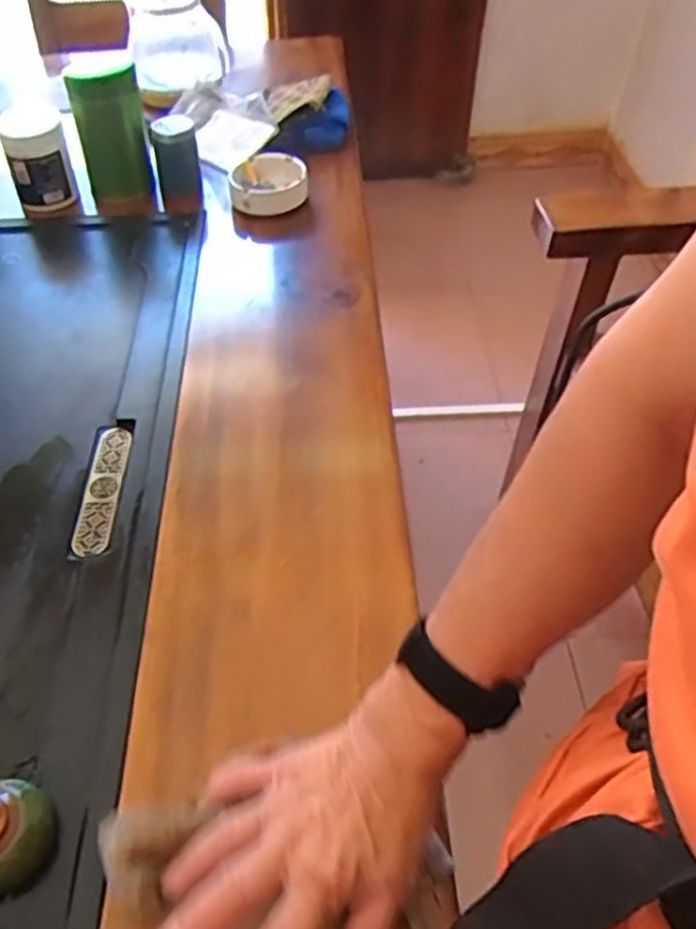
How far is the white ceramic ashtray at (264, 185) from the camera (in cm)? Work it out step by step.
Endpoints: (228, 184), (308, 184)
Real span ≈ 10.5 cm
Apparent span = 308 - 228 = 80 px
Focal length ≈ 740 px
Depth = focal length * real span / apparent span = 740 * 10.5 / 80 = 97.1 cm
